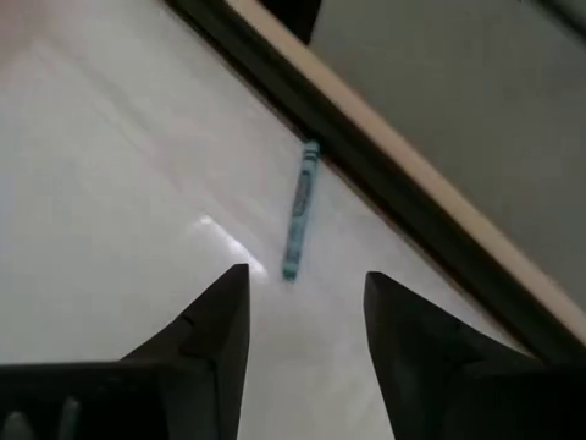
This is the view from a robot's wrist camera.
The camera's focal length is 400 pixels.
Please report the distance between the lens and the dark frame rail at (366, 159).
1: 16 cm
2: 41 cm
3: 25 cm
3
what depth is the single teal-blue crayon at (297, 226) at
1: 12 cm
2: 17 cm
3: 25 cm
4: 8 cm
3
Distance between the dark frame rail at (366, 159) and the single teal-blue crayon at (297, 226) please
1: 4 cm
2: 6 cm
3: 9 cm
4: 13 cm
2
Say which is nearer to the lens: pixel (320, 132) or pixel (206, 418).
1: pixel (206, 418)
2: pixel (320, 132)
1
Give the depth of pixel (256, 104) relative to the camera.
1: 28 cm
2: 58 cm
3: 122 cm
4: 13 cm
1
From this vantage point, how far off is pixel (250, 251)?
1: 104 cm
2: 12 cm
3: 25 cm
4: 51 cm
3
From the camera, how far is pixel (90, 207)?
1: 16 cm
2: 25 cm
2
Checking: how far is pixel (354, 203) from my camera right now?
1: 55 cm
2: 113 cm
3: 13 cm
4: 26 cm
4
